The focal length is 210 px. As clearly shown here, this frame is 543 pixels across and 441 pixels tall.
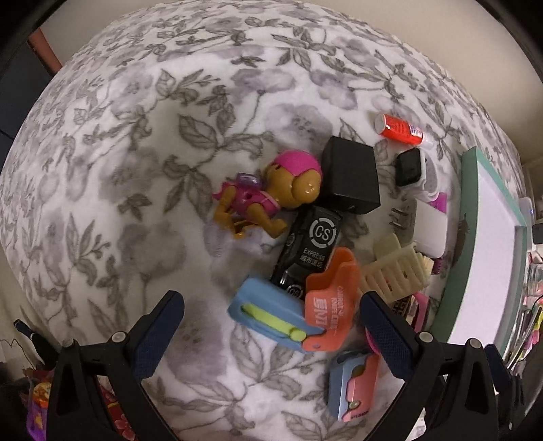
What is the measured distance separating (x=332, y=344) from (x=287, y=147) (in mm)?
153

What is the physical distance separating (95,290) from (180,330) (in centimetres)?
9.5

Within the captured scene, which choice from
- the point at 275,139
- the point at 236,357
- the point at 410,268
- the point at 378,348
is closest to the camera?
the point at 378,348

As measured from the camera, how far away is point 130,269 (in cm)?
14.1

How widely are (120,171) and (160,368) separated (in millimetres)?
180

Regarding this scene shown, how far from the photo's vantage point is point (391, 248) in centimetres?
14.1

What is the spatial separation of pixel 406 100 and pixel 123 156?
0.328m

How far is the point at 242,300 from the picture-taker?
123 mm

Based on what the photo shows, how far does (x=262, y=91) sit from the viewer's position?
0.560 feet

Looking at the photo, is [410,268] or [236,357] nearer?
[410,268]

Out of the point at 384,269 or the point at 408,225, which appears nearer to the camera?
the point at 384,269

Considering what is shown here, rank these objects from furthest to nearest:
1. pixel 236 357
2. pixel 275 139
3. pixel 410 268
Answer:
pixel 275 139
pixel 236 357
pixel 410 268

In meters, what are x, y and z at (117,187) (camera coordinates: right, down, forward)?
(-0.140, -0.042, 0.150)

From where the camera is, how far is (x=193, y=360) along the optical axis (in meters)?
0.134

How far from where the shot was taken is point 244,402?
13.1 cm

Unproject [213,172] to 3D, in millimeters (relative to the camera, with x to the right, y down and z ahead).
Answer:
(-45, -48, 156)

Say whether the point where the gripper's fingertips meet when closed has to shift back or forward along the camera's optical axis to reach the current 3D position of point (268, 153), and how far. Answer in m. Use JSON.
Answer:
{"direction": "forward", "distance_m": 0.030}

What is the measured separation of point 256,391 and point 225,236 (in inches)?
5.08

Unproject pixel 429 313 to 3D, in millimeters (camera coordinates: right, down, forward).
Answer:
(156, 79, 149)

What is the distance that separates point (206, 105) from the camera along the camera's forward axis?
0.165 m

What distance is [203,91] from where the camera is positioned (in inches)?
6.60

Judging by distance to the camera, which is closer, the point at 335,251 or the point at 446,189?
the point at 335,251

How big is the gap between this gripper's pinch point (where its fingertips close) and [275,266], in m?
0.018

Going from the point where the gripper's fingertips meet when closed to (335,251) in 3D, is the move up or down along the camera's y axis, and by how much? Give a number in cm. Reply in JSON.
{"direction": "up", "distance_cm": 2.4}

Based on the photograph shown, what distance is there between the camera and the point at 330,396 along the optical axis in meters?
0.128

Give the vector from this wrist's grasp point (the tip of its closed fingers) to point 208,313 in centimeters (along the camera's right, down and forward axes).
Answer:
(-4.6, 2.5, 1.1)

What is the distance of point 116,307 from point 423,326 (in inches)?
9.53
